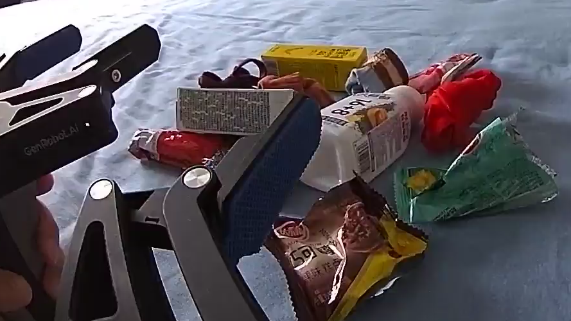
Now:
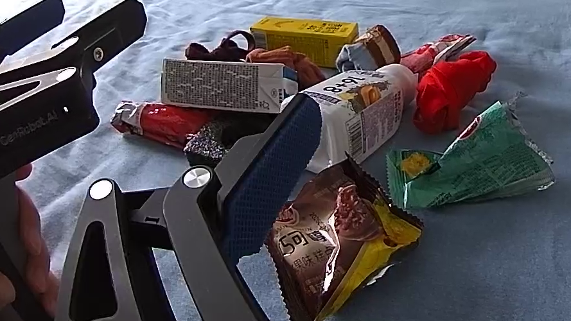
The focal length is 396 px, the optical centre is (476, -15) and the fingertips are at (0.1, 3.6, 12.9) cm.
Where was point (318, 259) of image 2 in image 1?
[326, 270]
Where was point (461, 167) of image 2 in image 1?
[466, 182]
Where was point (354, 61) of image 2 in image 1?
[363, 85]
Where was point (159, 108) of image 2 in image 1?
[175, 134]
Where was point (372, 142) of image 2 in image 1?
[381, 162]
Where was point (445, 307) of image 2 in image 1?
[449, 315]
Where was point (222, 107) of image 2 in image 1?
[235, 132]
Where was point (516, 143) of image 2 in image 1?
[518, 157]
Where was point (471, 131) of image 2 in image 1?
[473, 147]
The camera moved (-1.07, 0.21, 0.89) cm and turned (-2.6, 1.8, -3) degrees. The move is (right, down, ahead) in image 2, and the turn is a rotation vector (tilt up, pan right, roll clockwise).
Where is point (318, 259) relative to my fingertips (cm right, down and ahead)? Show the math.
In image 1: (326, 270)
Lens distortion: too large to triangulate
Estimated depth ~ 13.3 cm
Right of the camera ~ -7.0 cm
Down from the camera ~ 12.1 cm
From the fingertips = (right, down, depth) - fingertips = (-7.0, 12.1, 13.3) - (0.1, 3.6, 12.9) = (-7.1, 8.5, 0.4) cm
Between the fingers? no
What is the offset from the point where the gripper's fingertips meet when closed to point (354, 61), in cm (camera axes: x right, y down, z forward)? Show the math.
In image 1: (363, 85)
Lens distortion: small
Without the rotation = (363, 85) rotated by (2.6, -1.8, 3) degrees = (346, 61)
Disparity in x = 346 - 354 = -8 px, too small to triangulate
Estimated depth ~ 35.4 cm
Right of the camera ~ -11.4 cm
Down from the camera ~ 7.2 cm
From the fingertips = (right, down, depth) - fingertips = (-11.4, 7.2, 35.4) - (0.1, 3.6, 12.9) = (-11.5, 3.6, 22.5) cm
Between the fingers? no
